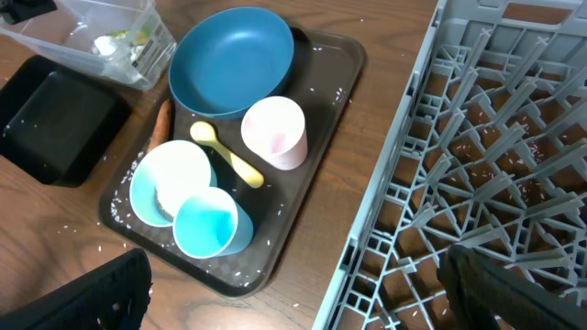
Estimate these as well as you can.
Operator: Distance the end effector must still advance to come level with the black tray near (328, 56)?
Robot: 0.426 metres
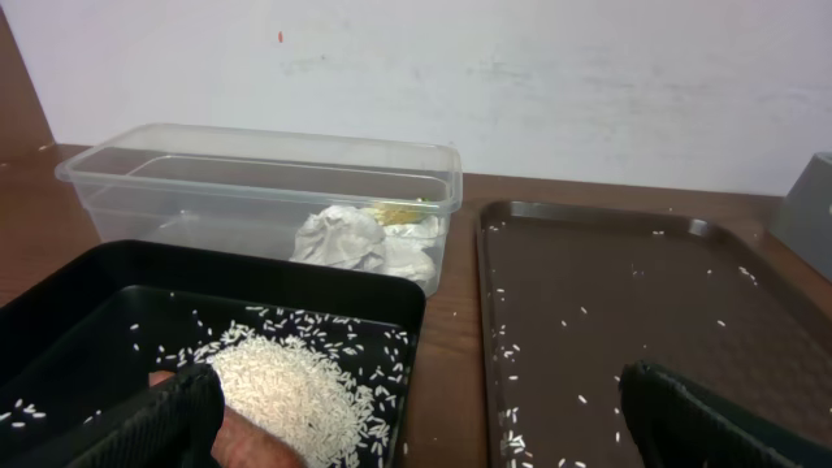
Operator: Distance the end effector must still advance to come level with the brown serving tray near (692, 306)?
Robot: 0.244 metres
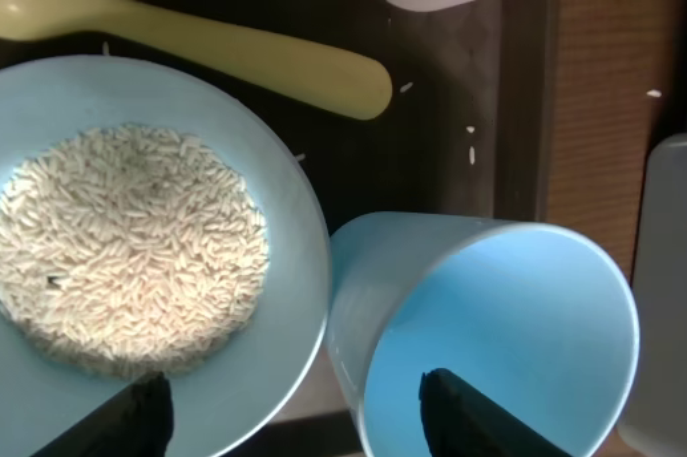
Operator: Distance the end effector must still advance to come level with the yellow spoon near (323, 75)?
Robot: 0.095 metres
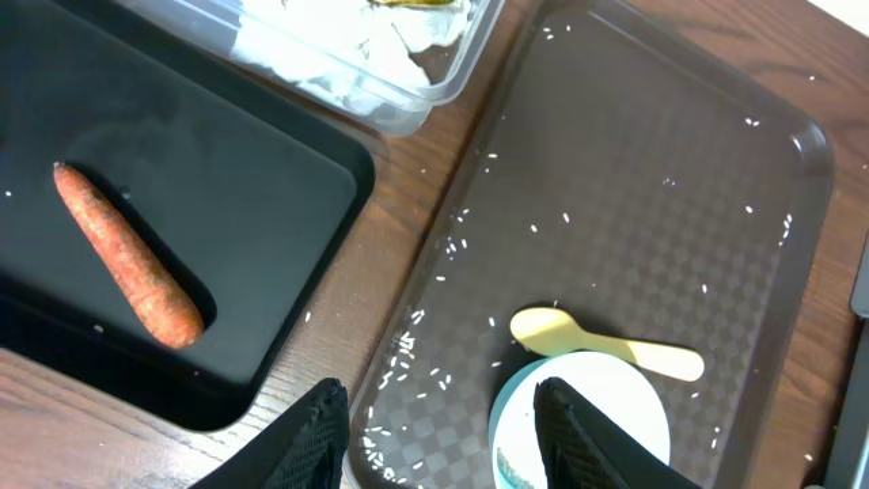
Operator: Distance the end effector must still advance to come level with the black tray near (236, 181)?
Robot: 0.204 metres
